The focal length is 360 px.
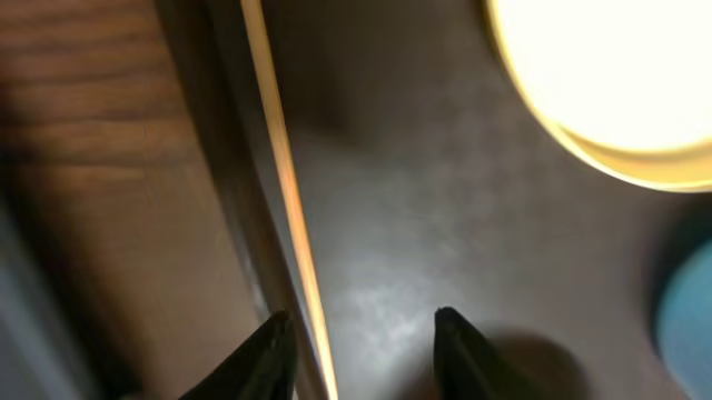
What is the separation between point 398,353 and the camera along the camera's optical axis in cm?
17.3

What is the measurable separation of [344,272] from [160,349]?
3.52 inches

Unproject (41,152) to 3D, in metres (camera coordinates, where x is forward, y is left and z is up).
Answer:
(0.136, 0.121, 0.018)

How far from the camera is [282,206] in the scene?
0.150 meters

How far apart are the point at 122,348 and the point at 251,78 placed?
13.1 cm

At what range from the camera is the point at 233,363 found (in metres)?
0.063

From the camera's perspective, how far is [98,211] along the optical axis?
14.4 cm

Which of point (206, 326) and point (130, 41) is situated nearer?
point (130, 41)

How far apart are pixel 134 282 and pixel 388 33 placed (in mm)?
146

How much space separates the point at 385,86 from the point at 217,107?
0.066m

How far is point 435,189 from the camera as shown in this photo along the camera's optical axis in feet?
0.511

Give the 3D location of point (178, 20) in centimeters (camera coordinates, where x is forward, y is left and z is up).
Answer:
(13.0, 6.6, 6.6)

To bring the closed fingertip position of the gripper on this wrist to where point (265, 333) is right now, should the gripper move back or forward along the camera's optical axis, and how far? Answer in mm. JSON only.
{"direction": "back", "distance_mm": 20}

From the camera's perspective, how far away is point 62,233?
14.4cm

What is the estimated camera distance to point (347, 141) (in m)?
0.147

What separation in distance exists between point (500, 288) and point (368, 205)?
7.6 cm

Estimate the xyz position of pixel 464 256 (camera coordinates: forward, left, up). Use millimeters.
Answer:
(165, -48, -25)

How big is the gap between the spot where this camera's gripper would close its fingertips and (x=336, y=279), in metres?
0.066

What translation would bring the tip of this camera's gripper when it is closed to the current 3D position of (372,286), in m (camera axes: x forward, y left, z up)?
(0.068, -0.007, -0.005)

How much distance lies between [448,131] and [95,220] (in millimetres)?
149

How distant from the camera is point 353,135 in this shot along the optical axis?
146mm

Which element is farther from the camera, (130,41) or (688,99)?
(688,99)

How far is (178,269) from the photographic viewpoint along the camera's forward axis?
15.3 centimetres

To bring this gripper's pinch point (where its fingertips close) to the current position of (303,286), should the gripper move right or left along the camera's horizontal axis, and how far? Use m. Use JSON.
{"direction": "left", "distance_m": 0.024}
